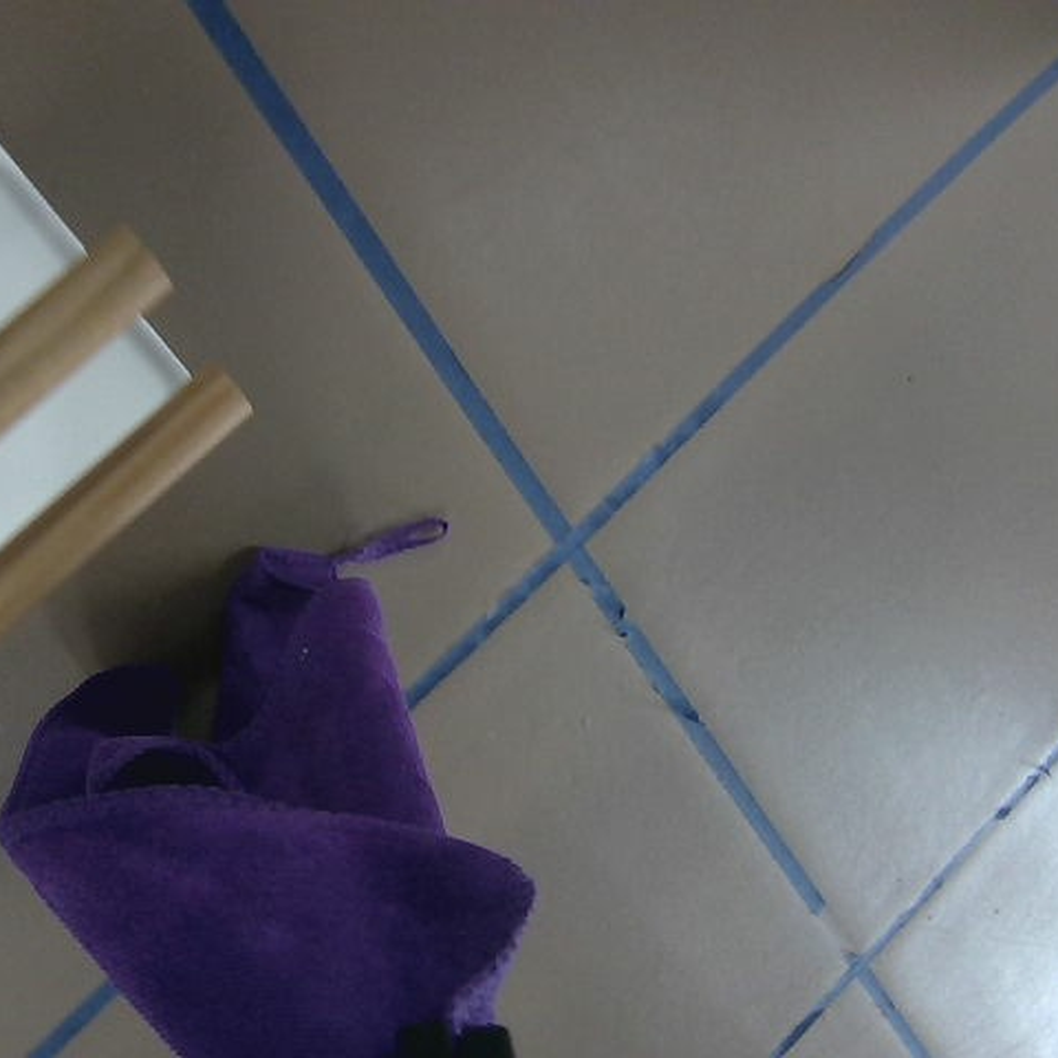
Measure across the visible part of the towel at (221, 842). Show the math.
Real size ≈ 9.9 cm
Edge pixels: (34, 888), (433, 791)
Size in pixels = √((433 − 34)² + (888 − 791)²) = 411 px
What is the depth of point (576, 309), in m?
0.404
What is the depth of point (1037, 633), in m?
0.607
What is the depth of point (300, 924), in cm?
21.4
